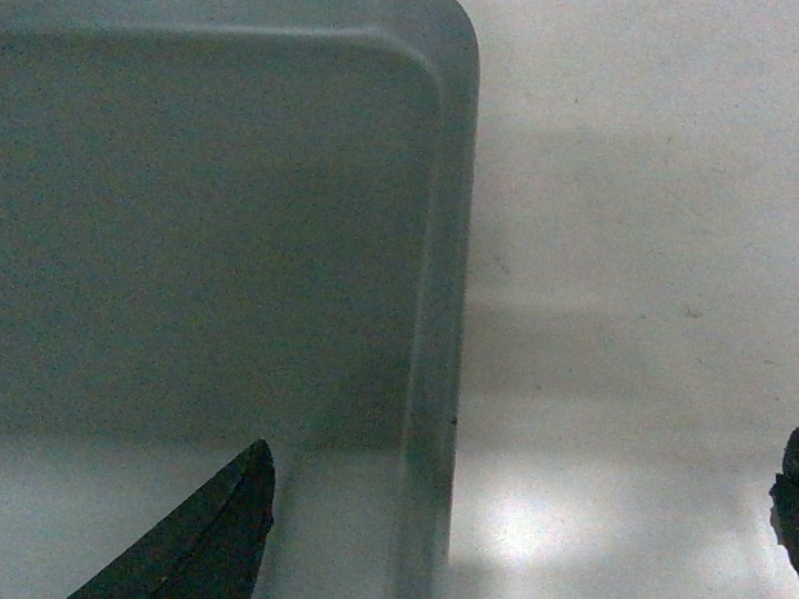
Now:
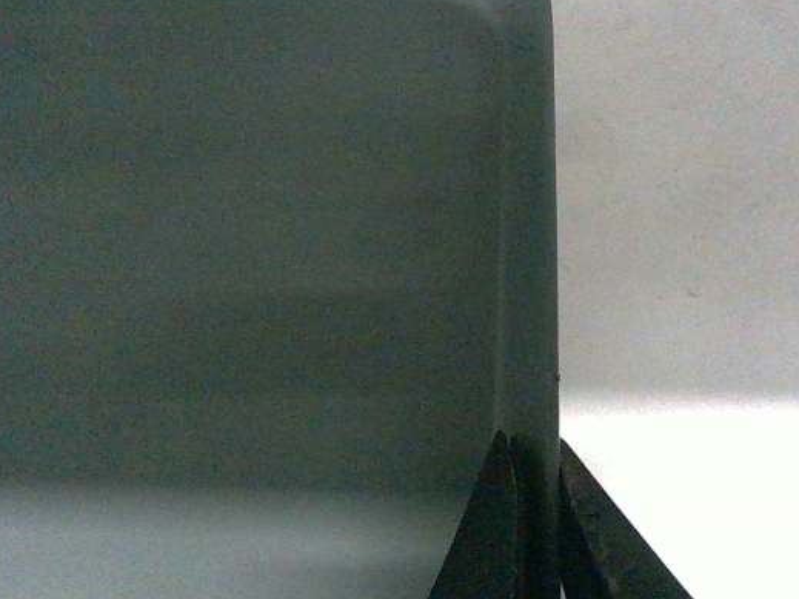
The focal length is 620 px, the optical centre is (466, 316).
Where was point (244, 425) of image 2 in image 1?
out of view
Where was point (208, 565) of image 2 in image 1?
out of view
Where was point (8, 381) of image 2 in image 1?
out of view
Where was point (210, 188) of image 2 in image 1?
out of view
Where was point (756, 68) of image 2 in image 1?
[786, 13]
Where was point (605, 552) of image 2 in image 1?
on the gripper
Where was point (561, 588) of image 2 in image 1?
on the gripper
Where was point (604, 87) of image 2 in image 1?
[583, 29]
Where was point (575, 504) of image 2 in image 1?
on the gripper
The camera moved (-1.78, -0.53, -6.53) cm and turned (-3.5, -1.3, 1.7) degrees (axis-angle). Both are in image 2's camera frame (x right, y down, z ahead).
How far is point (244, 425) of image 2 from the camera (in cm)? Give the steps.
In image 1: out of view, so can't triangulate
Estimated depth ≈ 10.8 cm
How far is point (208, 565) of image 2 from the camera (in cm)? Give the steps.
In image 1: out of view, so can't triangulate
Estimated depth ≈ 9.9 cm
